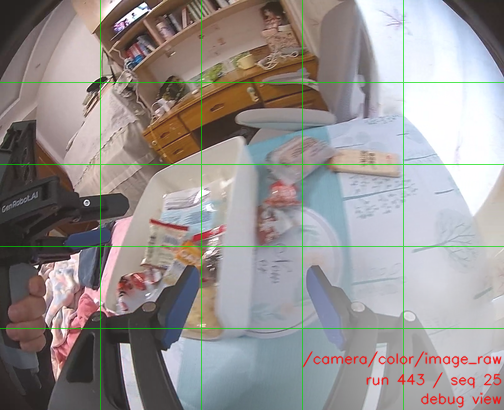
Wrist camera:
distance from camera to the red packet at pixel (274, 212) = 28.7 cm.
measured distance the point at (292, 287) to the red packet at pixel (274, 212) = 11.3 cm.
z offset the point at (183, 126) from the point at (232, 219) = 83.2 cm.
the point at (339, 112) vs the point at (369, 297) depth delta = 24.2 cm.
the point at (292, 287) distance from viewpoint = 22.9 cm.
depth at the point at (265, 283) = 24.8 cm.
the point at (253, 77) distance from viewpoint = 78.6 cm.
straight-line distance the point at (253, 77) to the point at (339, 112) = 60.0 cm.
